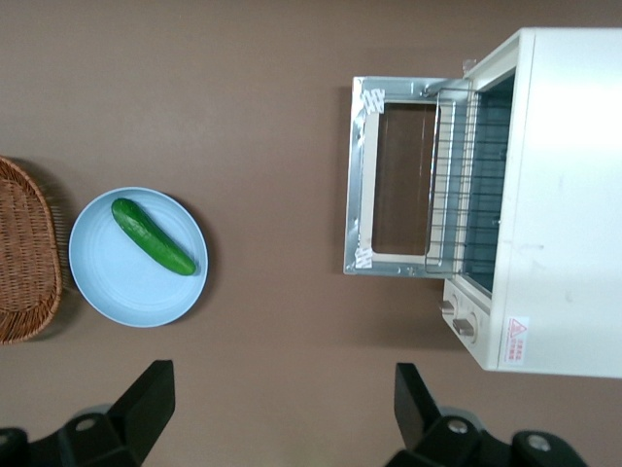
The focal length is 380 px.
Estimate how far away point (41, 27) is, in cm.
57.2
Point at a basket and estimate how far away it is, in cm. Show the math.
Position in the image: (24, 257)
Opposite edges: (33, 180), (33, 336)
Apparent size = 336 - 180 = 156 px
True size ~ 25.2 cm
Distance = focal length * true size / apparent size = 380 * 25.2 / 156 = 61.4 cm
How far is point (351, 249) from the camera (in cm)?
57.7
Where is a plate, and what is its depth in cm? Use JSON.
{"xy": [98, 277], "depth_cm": 61.1}
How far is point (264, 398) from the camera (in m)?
0.647
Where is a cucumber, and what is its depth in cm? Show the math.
Position in the image: (152, 236)
Opposite edges: (113, 201), (188, 276)
Apparent size = sqrt((188 - 113)**2 + (276 - 201)**2) = 106 px
True size ~ 16.1 cm
Distance = focal length * true size / apparent size = 380 * 16.1 / 106 = 57.7 cm
